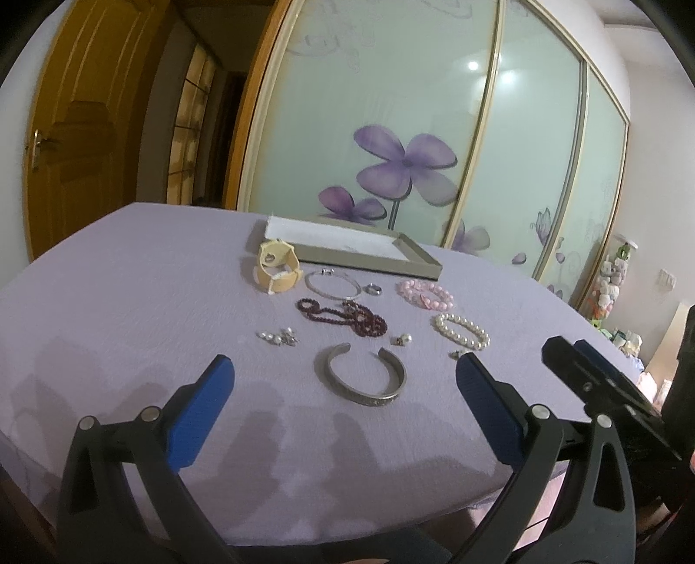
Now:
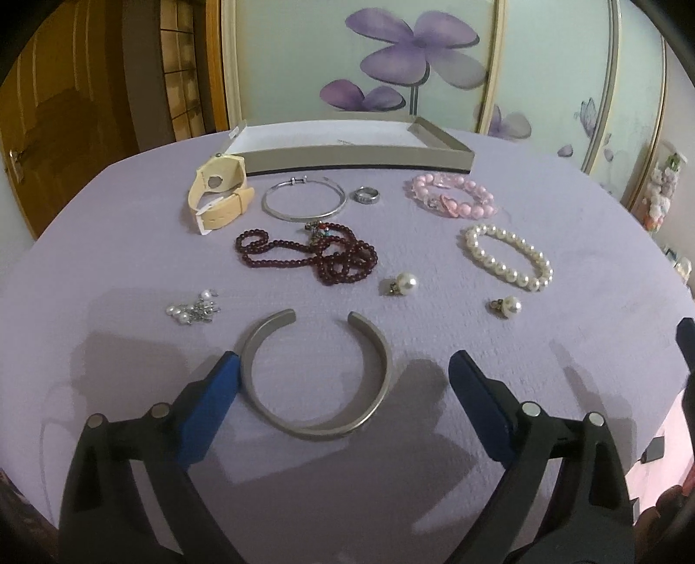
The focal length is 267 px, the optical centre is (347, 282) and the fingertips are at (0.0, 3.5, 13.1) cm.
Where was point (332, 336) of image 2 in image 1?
[370, 360]
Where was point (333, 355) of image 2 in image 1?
[373, 368]
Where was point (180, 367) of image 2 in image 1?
[280, 367]
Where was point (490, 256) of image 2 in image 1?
[450, 330]
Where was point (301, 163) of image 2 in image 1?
[328, 260]
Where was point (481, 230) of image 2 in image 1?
[444, 316]
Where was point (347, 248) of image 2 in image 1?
[369, 319]
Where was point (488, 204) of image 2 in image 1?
[449, 302]
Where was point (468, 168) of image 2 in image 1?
[436, 277]
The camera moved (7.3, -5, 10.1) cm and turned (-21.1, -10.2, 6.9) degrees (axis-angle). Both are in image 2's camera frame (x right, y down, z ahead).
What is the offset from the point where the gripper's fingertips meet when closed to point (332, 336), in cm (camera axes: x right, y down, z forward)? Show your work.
Match in image 1: (370, 360)
Lens distortion: small
With the camera's turn undone = (370, 360) rotated by (21.1, 10.2, -6.9) degrees = (421, 254)
Disparity in x = 421 - 332 = 89 px
Pixels from centre = 421 - 347 = 74 px
Depth = (focal length × move right - pixels from centre × move ahead) / disparity = (267 × 7.3 - 74 × 10.1) / 89 = (1949.1 - 747.4) / 89 = 1201.7 / 89 = 13.5 cm
Right of the camera = (x - centre x) × depth / focal length = (332 - 347) × 13.5 / 267 = -0.8 cm
Down from the camera = (y - centre y) × depth / focal length = (336 - 282) × 13.5 / 267 = 2.7 cm
Offset = (right, down, depth) - fingertips = (-0.8, 2.7, 13.5) - (0.0, 3.5, 13.1) = (-0.8, -0.8, 0.4) cm
Between the fingers? maybe
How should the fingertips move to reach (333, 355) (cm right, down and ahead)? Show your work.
Match in image 1: (373, 368)
Lens distortion: small
With the camera's turn undone = (373, 368) rotated by (21.1, 10.2, -6.9) degrees = (425, 261)
Disparity in y = 261 - 355 = -94 px
Pixels from centre = 261 - 282 = -21 px
Depth = (focal length × move down - pixels from centre × move ahead) / disparity = (267 × (-5) - (-21) × 10.1) / (-94) = (-1335 - (-212.1)) / (-94) = -1122.9 / (-94) = 11.9 cm
Right of the camera = (x - centre x) × depth / focal length = (333 - 347) × 11.9 / 267 = -0.6 cm
Down from the camera = (y - centre y) × depth / focal length = (355 - 282) × 11.9 / 267 = 3.3 cm
Offset = (right, down, depth) - fingertips = (-0.6, 3.3, 11.9) - (0.0, 3.5, 13.1) = (-0.6, -0.2, -1.2) cm
Between the fingers? yes
